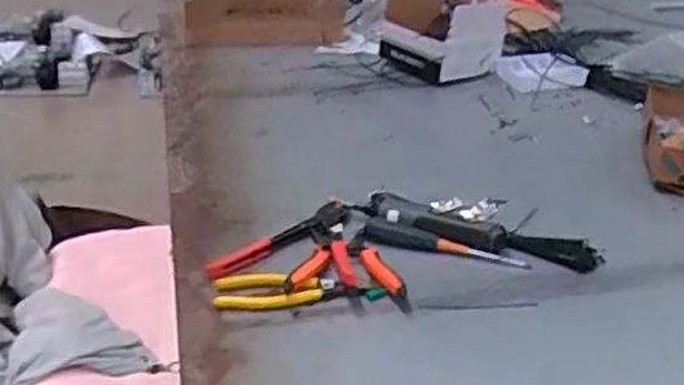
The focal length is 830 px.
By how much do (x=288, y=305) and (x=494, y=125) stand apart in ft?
1.794

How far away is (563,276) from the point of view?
0.859m

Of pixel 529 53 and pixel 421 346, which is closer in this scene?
pixel 421 346

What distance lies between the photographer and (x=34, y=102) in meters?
2.734

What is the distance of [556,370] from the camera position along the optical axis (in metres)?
0.711

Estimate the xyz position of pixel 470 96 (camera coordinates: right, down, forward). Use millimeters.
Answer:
(205, -153, 1311)

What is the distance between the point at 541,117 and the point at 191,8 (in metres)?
0.625

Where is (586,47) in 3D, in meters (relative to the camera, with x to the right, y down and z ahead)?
(0.470, -0.280, 1.569)

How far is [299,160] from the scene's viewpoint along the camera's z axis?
109.4cm

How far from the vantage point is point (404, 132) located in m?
1.162

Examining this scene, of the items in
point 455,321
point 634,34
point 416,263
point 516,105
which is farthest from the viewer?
point 634,34

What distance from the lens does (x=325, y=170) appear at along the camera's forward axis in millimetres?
1085

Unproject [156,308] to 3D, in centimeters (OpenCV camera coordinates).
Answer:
(-22.5, 14.3, 102.6)

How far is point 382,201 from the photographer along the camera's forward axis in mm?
941

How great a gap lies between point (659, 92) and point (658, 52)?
191 millimetres

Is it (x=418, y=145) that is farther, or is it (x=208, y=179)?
(x=418, y=145)

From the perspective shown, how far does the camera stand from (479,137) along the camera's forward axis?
1186 mm

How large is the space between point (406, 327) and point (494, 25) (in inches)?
30.46

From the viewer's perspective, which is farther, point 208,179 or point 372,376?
point 208,179

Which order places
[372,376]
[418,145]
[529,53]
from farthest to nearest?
[529,53]
[418,145]
[372,376]

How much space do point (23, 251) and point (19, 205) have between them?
0.185ft

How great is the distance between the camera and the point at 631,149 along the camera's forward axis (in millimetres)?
1148

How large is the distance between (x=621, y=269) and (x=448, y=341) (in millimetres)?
258
